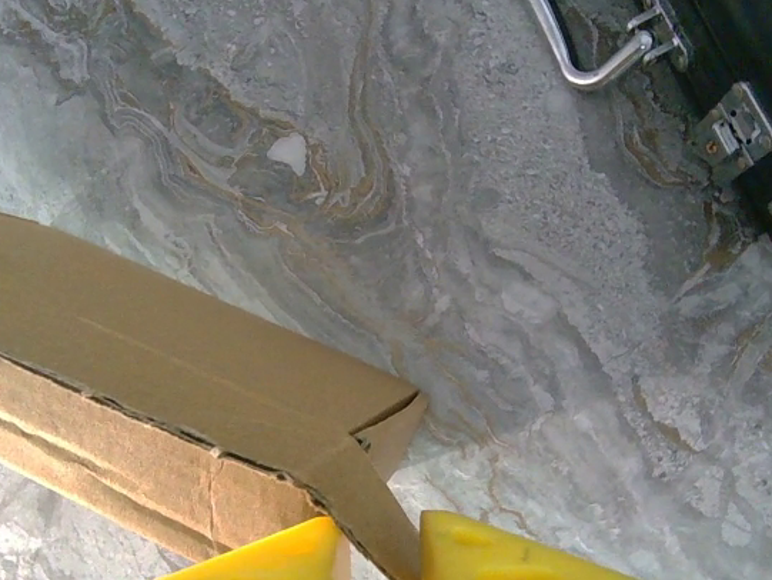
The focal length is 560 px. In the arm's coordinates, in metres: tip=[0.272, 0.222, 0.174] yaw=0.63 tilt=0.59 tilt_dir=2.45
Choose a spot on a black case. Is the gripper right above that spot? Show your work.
Black case: at (767, 36)
Where the gripper would land: (442, 452)
Offset right in the image ≈ 0.114 m
Offset up in the image ≈ 0.139 m
Image right, in the arm's axes = (cos(yaw), sin(yaw)) = (cos(0.63), sin(0.63)) = (0.808, 0.589)
Image up, in the arm's axes = (-sin(yaw), cos(yaw)) = (-0.589, 0.808)
Move = offset right × image right + offset up × image up = 0.114 × (0.808, 0.589) + 0.139 × (-0.589, 0.808) = (0.010, 0.179) m
New position = tip + move = (0.272, 0.222) + (0.010, 0.179) = (0.282, 0.401) m
Distance to move = √(0.010² + 0.179²) = 0.179 m
Lined up (within 0.02 m)? 0.179 ≥ 0.02, so no
